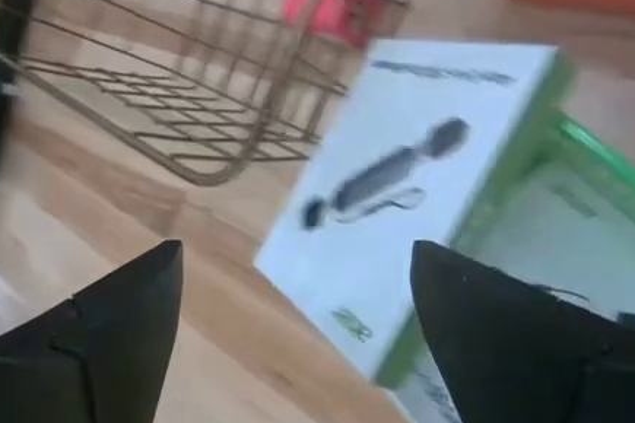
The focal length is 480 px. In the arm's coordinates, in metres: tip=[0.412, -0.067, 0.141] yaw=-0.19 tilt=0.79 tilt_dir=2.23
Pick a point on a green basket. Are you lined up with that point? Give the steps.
Green basket: at (609, 193)
Going straight down, the gripper lands at: (396, 250)
Offset right in the image ≈ 0.059 m
Offset up in the image ≈ 0.022 m
Image right, in the arm's axes = (cos(yaw), sin(yaw)) = (cos(-0.19), sin(-0.19)) = (0.982, -0.189)
Image up, in the arm's axes = (-sin(yaw), cos(yaw)) = (0.189, 0.982)
Move = offset right · image right + offset up · image up = 0.059 · (0.982, -0.189) + 0.022 · (0.189, 0.982) = (0.062, 0.010) m
Target = tip + move = (0.412, -0.067) + (0.062, 0.010) = (0.474, -0.057) m
Length of the move = √(0.062² + 0.010²) = 0.063 m
Lined up (within 0.02 m)? 0.063 ≥ 0.02, so no
